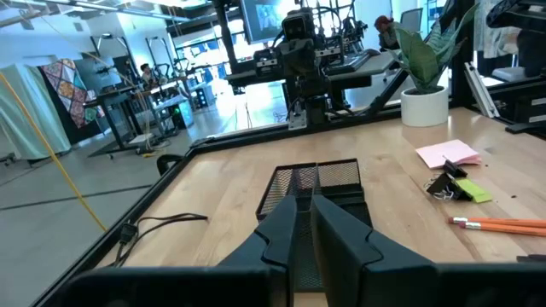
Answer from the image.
Operator: In end-effector terms, how much left/right and up/down until the tool tip points at the orange pencil @ column 471, row 225?
Robot: right by 215 millimeters, down by 127 millimeters
Operator: What advance is still needed to bring the fingertips level with the orange pencil @ column 471, row 225?
Robot: 173 millimeters
